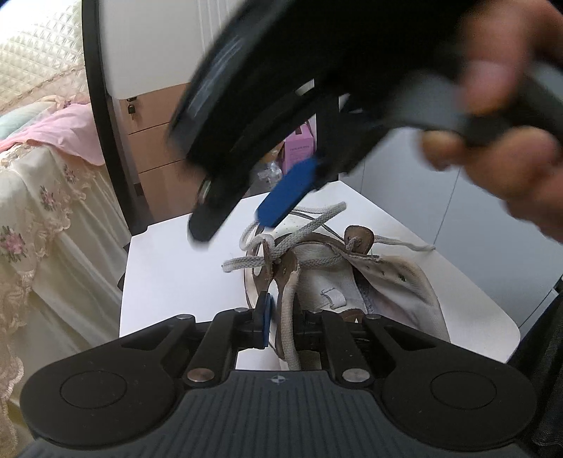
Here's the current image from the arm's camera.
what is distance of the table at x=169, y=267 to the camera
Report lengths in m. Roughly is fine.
0.28 m.
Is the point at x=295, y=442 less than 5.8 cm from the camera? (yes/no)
Yes.
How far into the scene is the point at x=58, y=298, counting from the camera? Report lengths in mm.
278 mm.
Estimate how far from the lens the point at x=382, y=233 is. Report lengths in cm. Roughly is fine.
31 cm.
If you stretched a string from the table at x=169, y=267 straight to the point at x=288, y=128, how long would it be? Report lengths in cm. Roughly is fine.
24 cm.
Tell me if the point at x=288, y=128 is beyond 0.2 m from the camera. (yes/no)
No.
